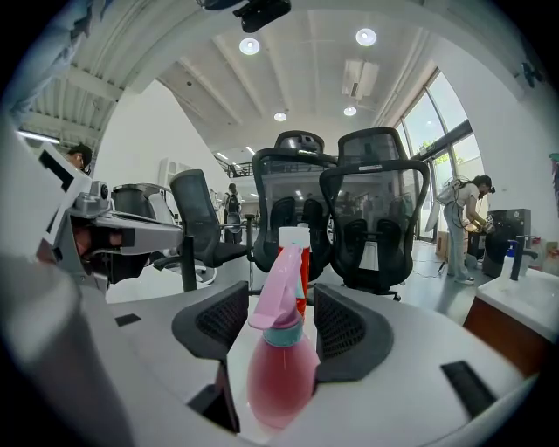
[request] How far is the surface at 286,209 from where the picture was taken (mm)?
[reply] 711
[request] From the camera, how far is the surface at 224,160 (mm)?
[reply] 5848
[request] I want to know how far the surface at 303,209 is from the camera. In mm, please.
[reply] 720
[request] Hey, which is nearer the camera, the surface at 234,140 or the surface at 378,156?
[reply] surface at 378,156
